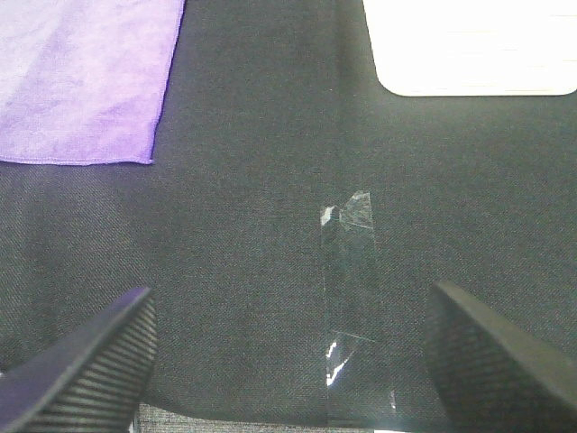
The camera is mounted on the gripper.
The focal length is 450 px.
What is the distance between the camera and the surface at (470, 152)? ~0.424 m.
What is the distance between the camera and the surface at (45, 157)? ~0.421 m.
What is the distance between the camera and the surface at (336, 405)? ~0.306 m.
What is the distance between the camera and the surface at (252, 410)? ~0.305 m.
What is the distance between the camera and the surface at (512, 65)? ~0.488 m.
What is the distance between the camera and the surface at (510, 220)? ~0.384 m.
